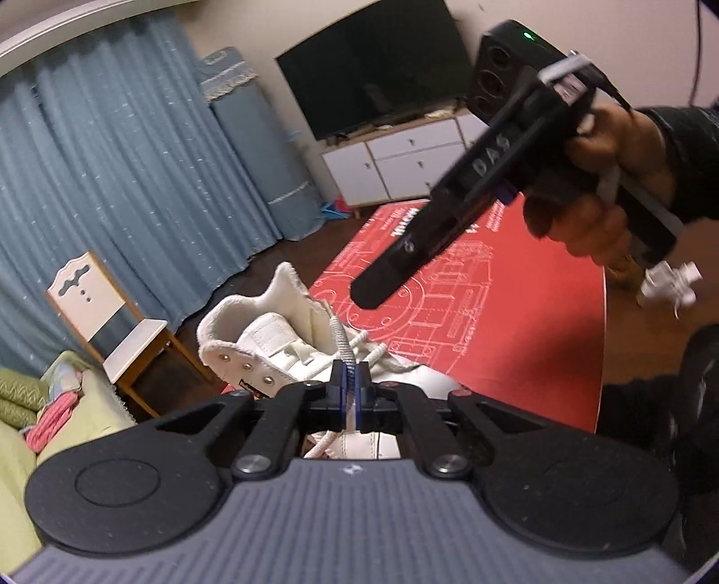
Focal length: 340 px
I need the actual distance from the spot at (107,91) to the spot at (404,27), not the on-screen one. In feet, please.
6.9 feet

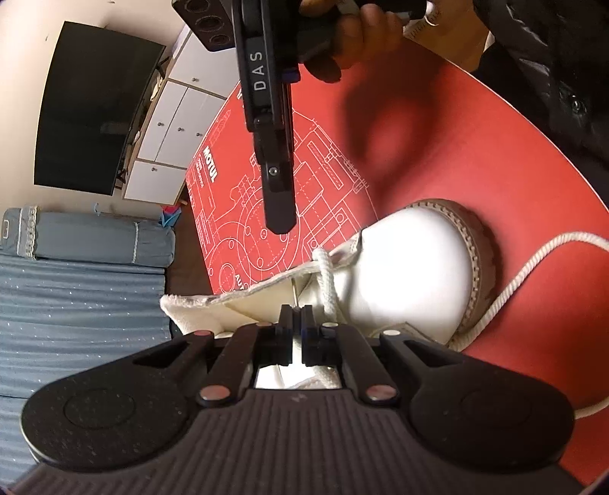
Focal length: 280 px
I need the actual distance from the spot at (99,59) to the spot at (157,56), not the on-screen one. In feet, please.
1.3 feet

